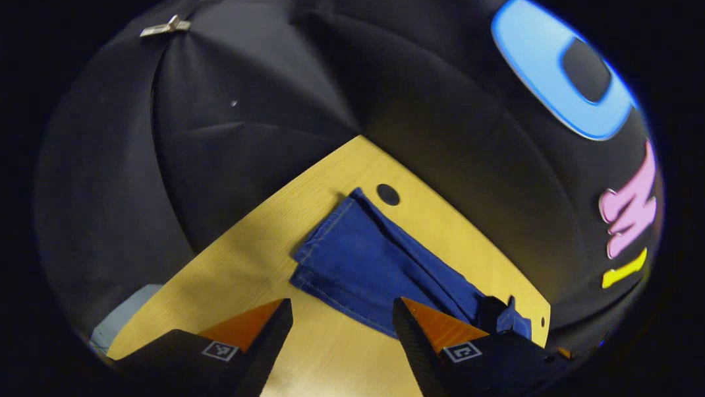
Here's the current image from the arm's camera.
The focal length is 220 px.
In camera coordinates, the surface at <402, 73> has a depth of 29 centimetres.
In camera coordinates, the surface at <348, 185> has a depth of 37 centimetres.
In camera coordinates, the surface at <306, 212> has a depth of 29 centimetres.
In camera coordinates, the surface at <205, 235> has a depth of 48 centimetres.
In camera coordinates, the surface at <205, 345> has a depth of 5 centimetres.
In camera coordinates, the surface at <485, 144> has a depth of 31 centimetres.
